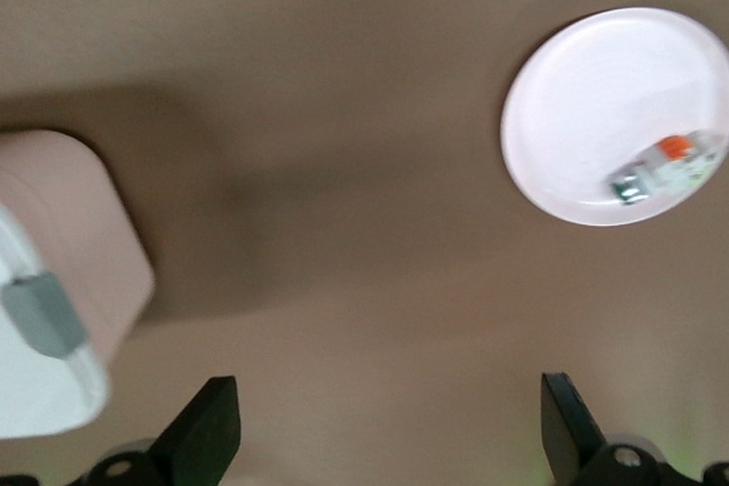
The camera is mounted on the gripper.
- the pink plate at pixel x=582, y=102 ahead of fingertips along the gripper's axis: 0.276 m
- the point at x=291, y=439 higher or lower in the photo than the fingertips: lower
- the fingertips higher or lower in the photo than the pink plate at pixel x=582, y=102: lower
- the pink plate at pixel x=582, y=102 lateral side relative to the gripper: right
